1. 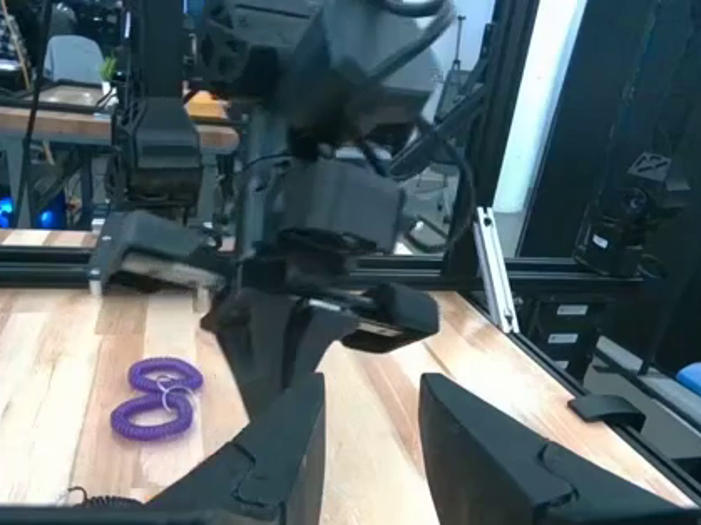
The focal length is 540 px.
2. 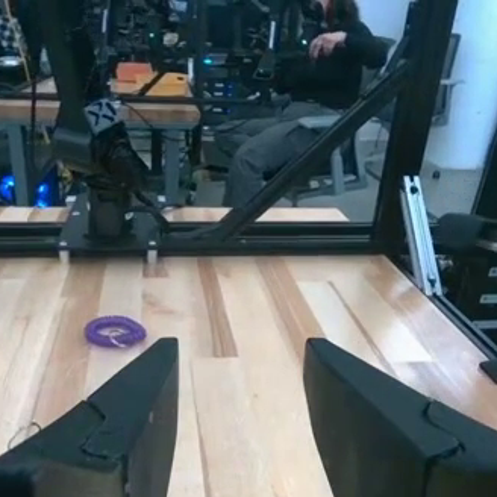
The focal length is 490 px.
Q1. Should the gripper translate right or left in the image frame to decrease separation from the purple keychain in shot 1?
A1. left

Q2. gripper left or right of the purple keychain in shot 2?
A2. right

